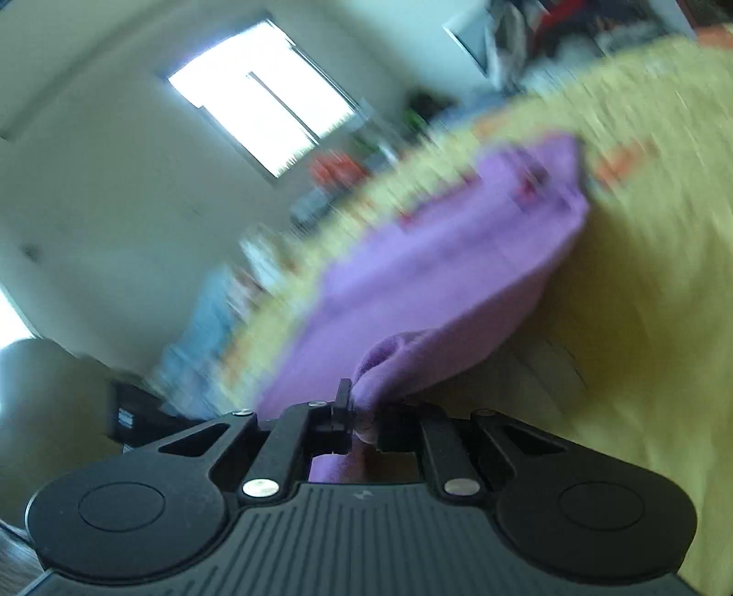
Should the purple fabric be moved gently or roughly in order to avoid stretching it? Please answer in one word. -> Gently
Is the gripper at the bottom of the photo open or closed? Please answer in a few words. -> Closed on purple fabric
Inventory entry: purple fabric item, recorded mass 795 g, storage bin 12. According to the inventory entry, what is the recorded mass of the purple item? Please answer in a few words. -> 795 g
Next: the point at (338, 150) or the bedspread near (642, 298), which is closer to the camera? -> bedspread near (642, 298)
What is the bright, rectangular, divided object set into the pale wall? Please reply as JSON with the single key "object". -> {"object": "window"}
